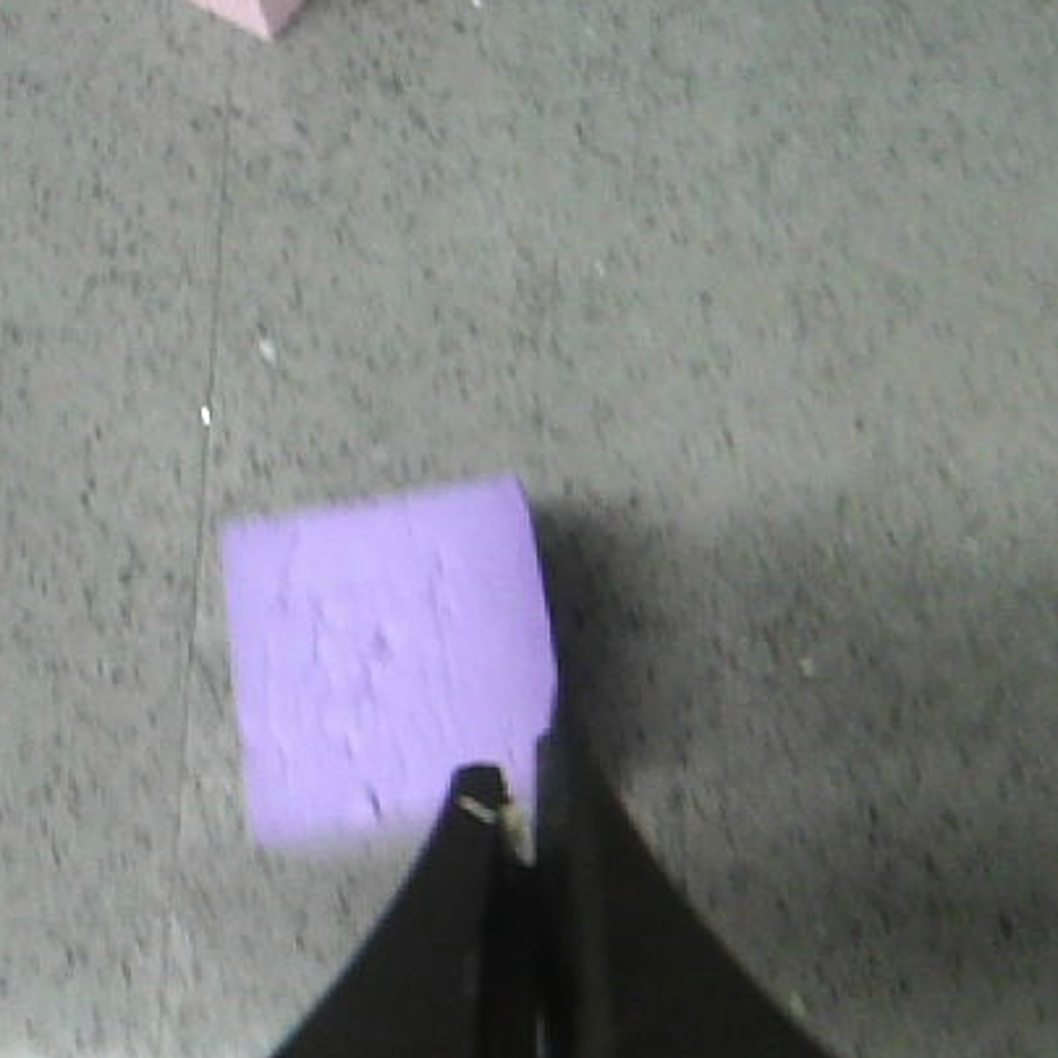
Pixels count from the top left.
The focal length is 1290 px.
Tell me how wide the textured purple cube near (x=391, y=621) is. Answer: 5.7 cm
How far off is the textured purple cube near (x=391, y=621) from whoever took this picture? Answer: 23.5 cm
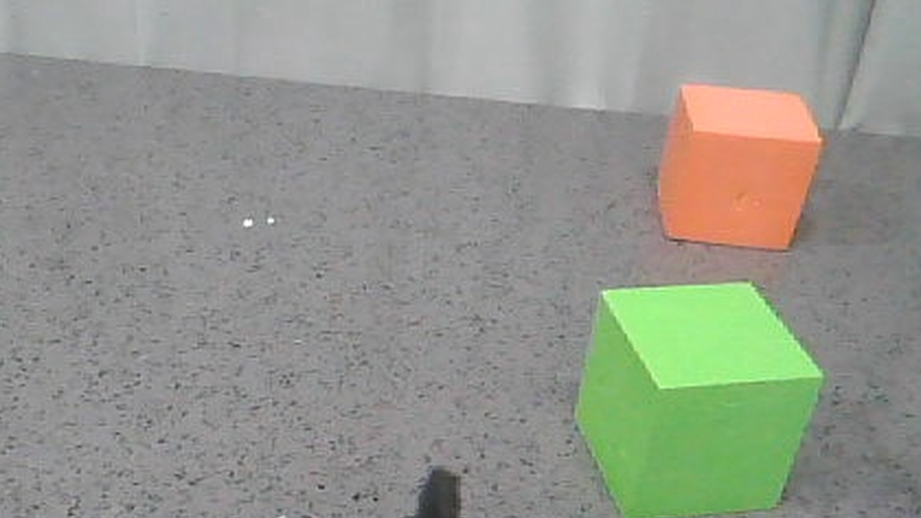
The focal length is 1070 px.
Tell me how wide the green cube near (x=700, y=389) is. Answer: 9.1 cm
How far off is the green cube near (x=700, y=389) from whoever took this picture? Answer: 35.6 cm
